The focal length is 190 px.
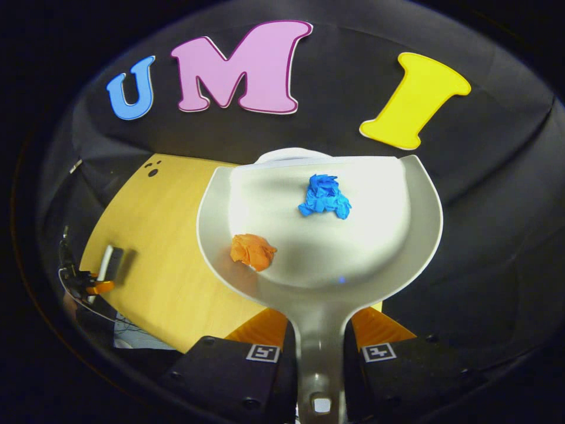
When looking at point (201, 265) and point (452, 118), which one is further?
point (201, 265)

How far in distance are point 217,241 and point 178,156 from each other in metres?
0.650

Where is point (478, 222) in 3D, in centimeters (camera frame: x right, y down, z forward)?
(60.0, 3.4, 34.2)

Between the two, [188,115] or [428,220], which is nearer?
[428,220]

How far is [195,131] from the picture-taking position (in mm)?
484

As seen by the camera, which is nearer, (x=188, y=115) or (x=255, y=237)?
(x=255, y=237)

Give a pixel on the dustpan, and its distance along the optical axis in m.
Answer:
[405, 247], 0.124 m

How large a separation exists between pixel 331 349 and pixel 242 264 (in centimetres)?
10.9

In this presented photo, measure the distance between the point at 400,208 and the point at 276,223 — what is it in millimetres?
114

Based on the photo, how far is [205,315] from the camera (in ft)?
1.249

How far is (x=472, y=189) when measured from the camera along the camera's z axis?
0.360 metres

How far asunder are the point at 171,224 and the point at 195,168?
0.811 ft

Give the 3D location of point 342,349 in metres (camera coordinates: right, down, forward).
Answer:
(0.027, 0.082, 0.070)

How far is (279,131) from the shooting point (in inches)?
17.56

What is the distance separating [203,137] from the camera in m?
0.513

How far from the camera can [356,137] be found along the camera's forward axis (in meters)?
0.402

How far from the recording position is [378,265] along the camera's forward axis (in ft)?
0.423

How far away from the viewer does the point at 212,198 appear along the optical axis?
173 mm
